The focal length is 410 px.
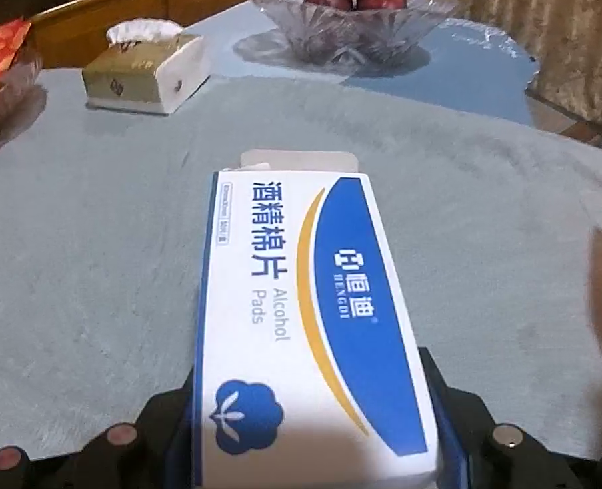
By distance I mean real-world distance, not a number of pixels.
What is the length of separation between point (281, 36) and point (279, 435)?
61.2cm

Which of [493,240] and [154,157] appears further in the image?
[154,157]

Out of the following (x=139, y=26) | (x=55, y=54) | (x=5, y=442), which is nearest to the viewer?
(x=5, y=442)

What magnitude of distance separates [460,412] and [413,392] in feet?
0.040

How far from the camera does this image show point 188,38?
1.211 feet

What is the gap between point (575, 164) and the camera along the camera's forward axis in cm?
27.9

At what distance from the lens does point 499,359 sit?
0.178 m

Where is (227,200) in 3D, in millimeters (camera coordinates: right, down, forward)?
(-24, -14, 129)

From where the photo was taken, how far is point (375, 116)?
336 millimetres

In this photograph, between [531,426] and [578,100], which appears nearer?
[531,426]

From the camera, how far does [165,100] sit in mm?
362

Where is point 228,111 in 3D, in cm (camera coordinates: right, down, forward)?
(-6.8, -12.4, 36.4)

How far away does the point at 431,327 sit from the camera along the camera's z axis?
19.3cm

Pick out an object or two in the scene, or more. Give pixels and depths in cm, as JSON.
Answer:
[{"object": "tissue box", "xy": [147, 67], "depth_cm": 34.1}]

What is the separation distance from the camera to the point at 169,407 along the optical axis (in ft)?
0.282

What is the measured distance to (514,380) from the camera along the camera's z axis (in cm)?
16.8

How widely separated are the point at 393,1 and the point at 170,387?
0.482 m

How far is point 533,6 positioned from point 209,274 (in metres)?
2.206
